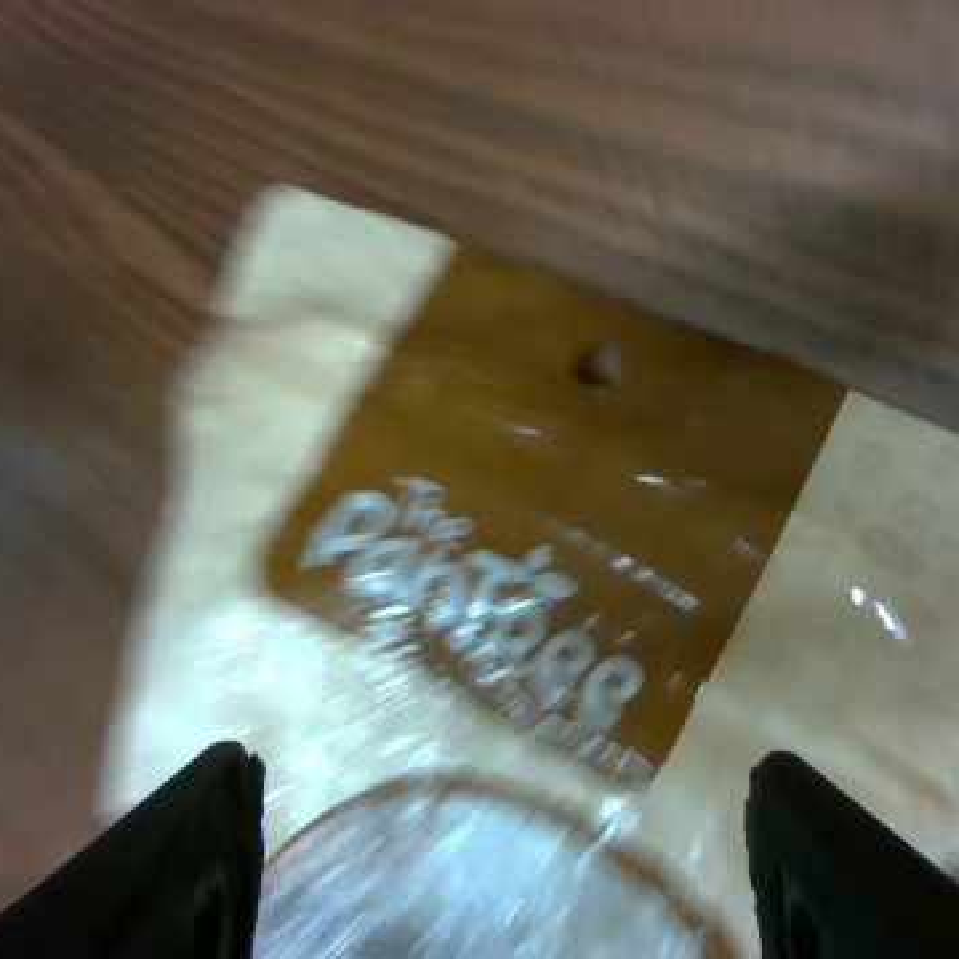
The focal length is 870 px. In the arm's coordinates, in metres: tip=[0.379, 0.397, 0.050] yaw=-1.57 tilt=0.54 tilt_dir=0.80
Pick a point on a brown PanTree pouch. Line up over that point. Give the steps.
Brown PanTree pouch: at (531, 531)
Where the gripper would land: (610, 709)
Gap right in the picture ≈ -0.013 m
Gap up in the picture ≈ 0.024 m
Picture right, in the arm's axes = (cos(yaw), sin(yaw)) = (cos(-1.57), sin(-1.57)) = (0.001, -1.000)
Picture up, in the arm's axes = (-sin(yaw), cos(yaw)) = (1.000, 0.001)
Move = gap right × picture right + gap up × picture up = -0.013 × (0.001, -1.000) + 0.024 × (1.000, 0.001) = (0.024, 0.013) m
New position = tip + move = (0.379, 0.397) + (0.024, 0.013) = (0.403, 0.410) m
Distance to move = √(0.024² + 0.013²) = 0.027 m
Lined up to begin with (within 0.02 m)? 0.027 ≥ 0.02, so no
